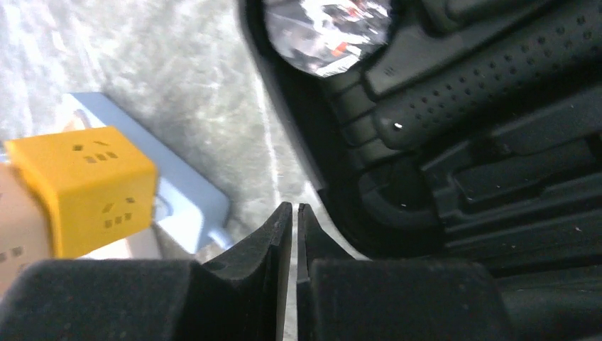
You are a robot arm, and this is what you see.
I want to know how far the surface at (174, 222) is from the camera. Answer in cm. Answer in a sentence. The camera sees the surface at (174, 222) at a depth of 21.5 cm.
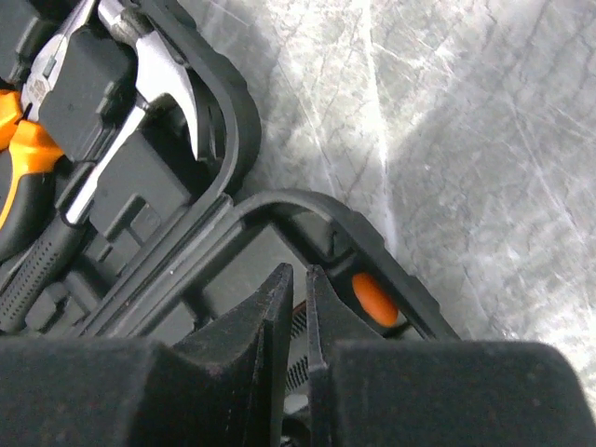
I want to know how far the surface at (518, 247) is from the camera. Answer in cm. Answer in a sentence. The camera sees the surface at (518, 247) at a depth of 14.4 cm.
